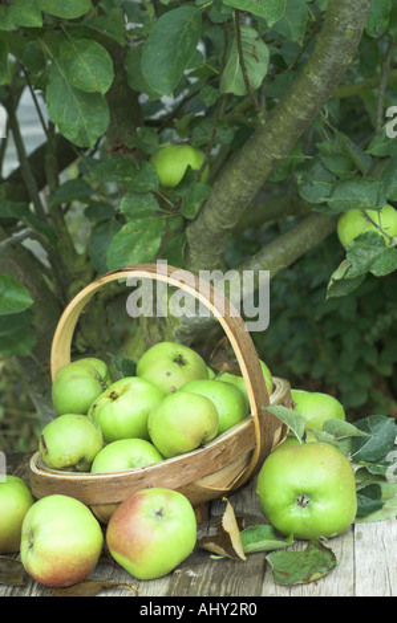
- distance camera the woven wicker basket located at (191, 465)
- About 123 cm from the camera.
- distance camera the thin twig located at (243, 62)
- About 138 cm from the camera.
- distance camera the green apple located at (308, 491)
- About 122 cm from the camera.
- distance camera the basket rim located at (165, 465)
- About 121 cm from the camera.
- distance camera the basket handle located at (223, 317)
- About 125 cm from the camera.
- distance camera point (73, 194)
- About 170 cm from the camera.
